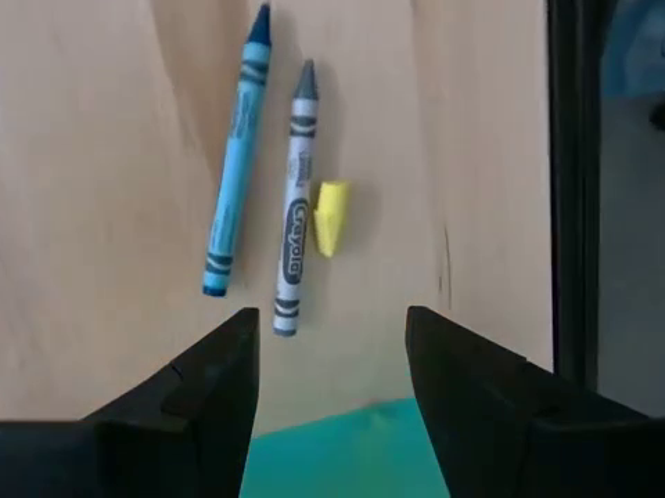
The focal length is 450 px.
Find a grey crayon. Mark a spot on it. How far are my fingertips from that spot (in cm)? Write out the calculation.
Where the fingertips would meet: at (338, 331), depth ≈ 11.0 cm
Grey crayon: at (297, 194), depth ≈ 14.9 cm
Forward = object depth - fingertip depth = 14.9 - 11.0 = 3.9 cm
Right of the fingertips ≈ -1.0 cm
Down from the fingertips ≈ -3.8 cm
Straight-line distance = √(forward² + right² + down²) = √(3.9² + (-1.0)² + (-3.8)²) = 5.5 cm
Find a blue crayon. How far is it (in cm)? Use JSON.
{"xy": [234, 165], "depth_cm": 14.1}
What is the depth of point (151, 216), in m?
0.146
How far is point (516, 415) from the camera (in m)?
0.062
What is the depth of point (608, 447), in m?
0.047
